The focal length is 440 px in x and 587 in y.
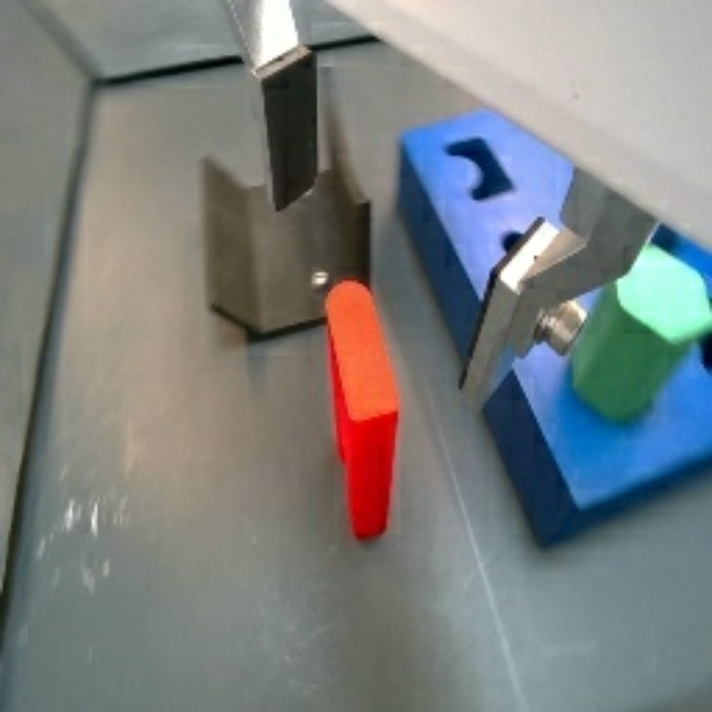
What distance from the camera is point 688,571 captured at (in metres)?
0.230

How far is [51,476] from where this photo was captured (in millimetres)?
261

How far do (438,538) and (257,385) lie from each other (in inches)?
5.28

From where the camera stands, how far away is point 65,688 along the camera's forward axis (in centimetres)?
21.2

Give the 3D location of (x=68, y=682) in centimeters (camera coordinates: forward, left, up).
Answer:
(21.3, 13.8, -12.0)

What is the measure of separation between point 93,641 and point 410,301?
244mm

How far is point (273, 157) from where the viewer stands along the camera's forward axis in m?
0.144

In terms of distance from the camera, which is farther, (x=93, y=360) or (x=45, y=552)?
(x=93, y=360)

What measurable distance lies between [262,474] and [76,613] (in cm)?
11.0

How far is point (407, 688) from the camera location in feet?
0.686

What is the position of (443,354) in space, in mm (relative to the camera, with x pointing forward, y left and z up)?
(295, -65, 2)

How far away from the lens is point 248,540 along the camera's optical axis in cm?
24.3

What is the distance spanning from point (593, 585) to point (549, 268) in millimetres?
186

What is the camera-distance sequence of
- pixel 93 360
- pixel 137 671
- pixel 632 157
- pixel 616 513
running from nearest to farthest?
pixel 632 157
pixel 137 671
pixel 616 513
pixel 93 360

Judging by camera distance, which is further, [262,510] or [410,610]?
[262,510]

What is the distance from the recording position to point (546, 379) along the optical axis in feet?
0.740

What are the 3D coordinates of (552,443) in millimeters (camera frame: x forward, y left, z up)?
(210, -99, -31)

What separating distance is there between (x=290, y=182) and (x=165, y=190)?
0.275 meters

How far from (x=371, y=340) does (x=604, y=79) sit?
0.396 feet

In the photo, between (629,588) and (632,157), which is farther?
(629,588)

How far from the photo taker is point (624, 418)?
213 millimetres

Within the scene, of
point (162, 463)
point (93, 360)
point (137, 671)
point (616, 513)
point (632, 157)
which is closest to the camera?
point (632, 157)

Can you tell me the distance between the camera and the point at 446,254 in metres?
0.282
